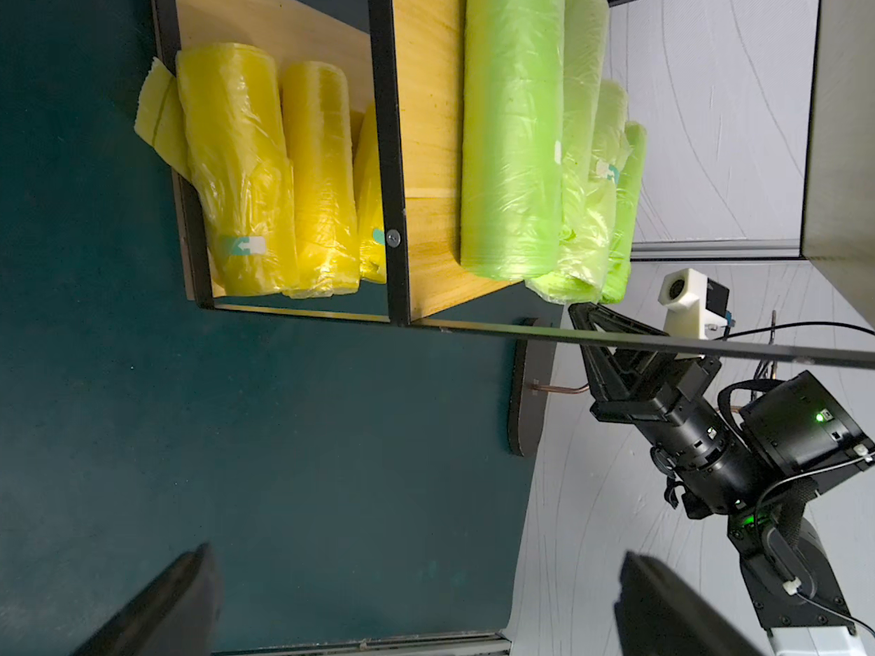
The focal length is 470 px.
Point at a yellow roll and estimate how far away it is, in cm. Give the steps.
Position in the image: (225, 74)
Endpoints: (191, 176), (289, 162)
Size in pixels = √((289 - 191)² + (176 - 162)²) = 99 px
True size ≈ 5.3 cm
Distance = focal length × true size / size in pixels = 470 × 5.3 / 99 = 25.2 cm
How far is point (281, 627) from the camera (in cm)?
38.3
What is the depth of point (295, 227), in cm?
30.5
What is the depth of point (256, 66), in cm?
25.7
